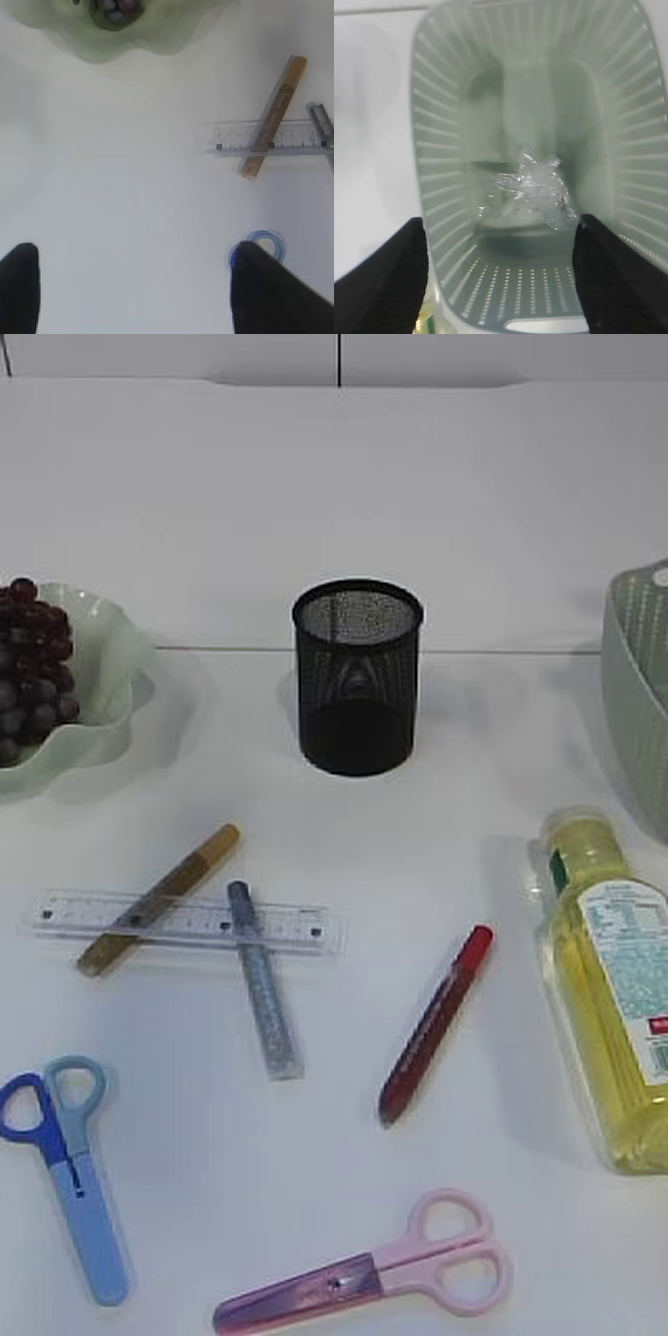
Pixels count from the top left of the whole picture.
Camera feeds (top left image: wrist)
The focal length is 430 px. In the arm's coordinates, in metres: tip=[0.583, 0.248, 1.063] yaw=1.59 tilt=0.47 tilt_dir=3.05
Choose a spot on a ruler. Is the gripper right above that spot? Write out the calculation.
Ruler: at (295, 134)
Spot straight below the gripper: (114, 222)
Offset right in the picture ≈ 0.176 m
Offset up in the picture ≈ 0.086 m
Picture right, in the arm's axes = (cos(yaw), sin(yaw)) = (cos(1.59), sin(1.59)) = (-0.019, 1.000)
Picture up, in the arm's axes = (-sin(yaw), cos(yaw)) = (-1.000, -0.019)
Move = offset right * picture right + offset up * picture up = 0.176 * (-0.019, 1.000) + 0.086 * (-1.000, -0.019) = (-0.089, 0.174) m
New position = tip + move = (0.583, 0.248) + (-0.089, 0.174) = (0.494, 0.422) m
Length of the move = sqrt((-0.089)^2 + 0.174^2) = 0.195 m
Lined up (within 0.02 m)? 0.195 >= 0.02, so no
